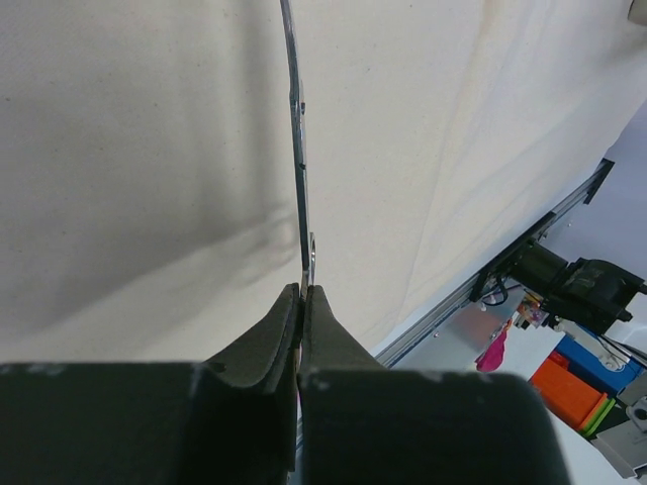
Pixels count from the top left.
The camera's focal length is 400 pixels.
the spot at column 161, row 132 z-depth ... 114 millimeters
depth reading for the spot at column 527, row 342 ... 2481 millimeters
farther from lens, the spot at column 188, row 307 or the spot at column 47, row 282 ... the spot at column 188, row 307
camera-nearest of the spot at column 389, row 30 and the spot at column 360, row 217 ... the spot at column 389, row 30
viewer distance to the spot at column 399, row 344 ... 430 millimeters
